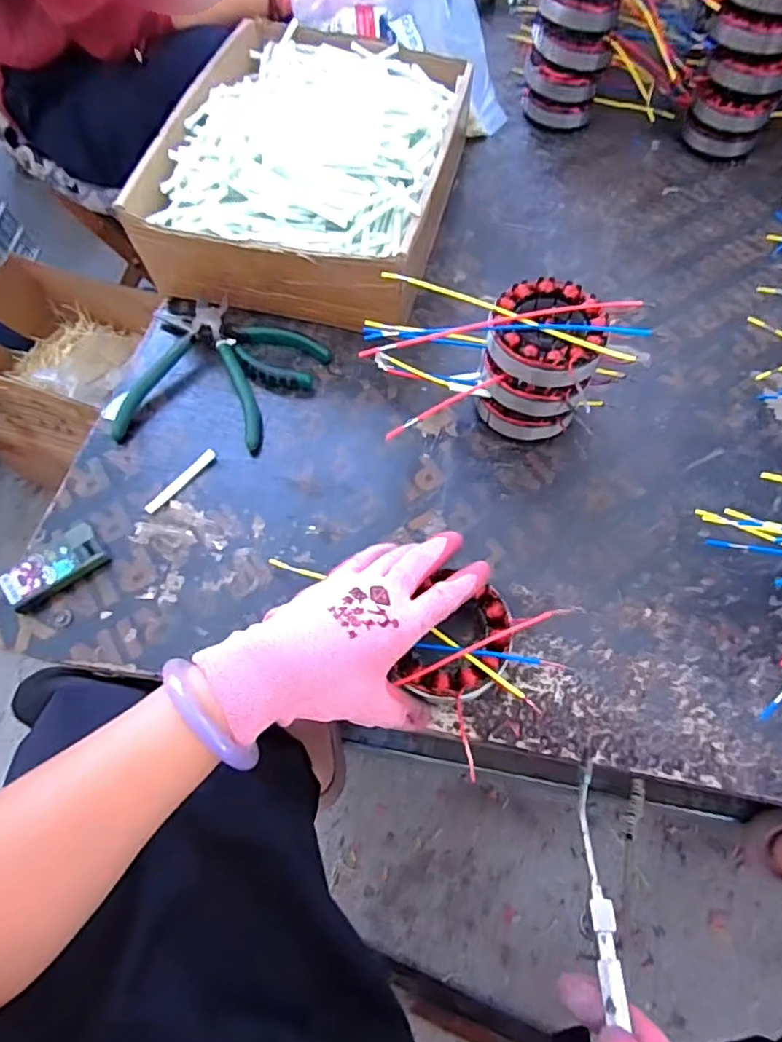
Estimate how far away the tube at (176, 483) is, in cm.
45.9
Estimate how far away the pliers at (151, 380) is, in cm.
48.9
